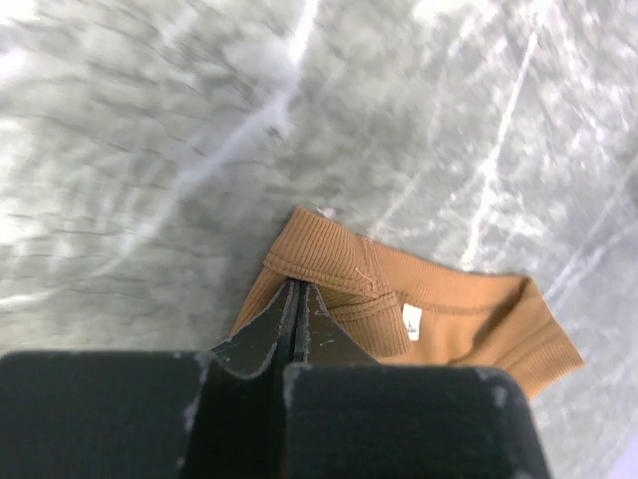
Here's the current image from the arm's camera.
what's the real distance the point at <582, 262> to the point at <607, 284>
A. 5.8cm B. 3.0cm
A. 5.8cm
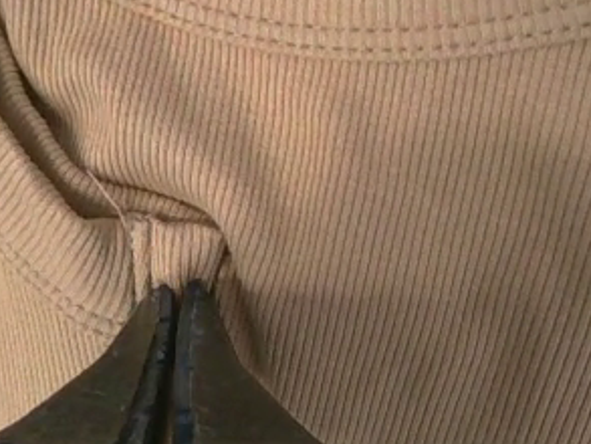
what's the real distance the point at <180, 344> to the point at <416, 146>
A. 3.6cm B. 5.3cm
B. 5.3cm
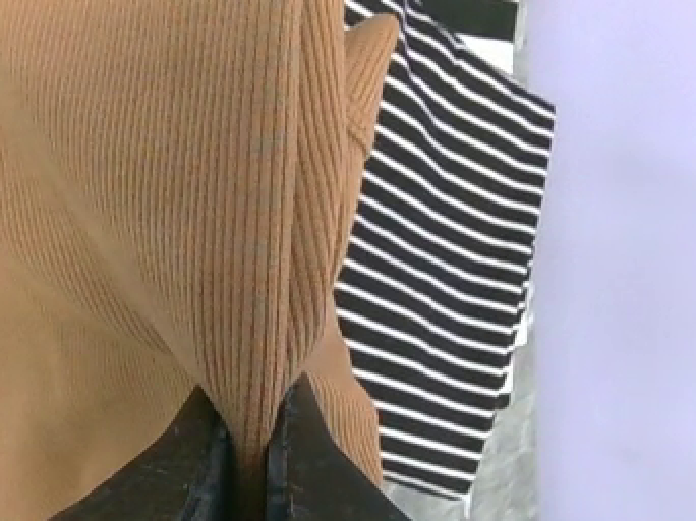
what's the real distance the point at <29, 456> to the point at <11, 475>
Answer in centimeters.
0.9cm.
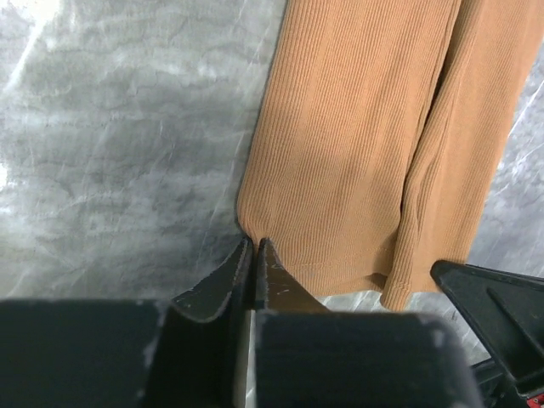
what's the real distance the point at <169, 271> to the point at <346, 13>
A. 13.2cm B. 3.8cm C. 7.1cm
A. 13.2cm
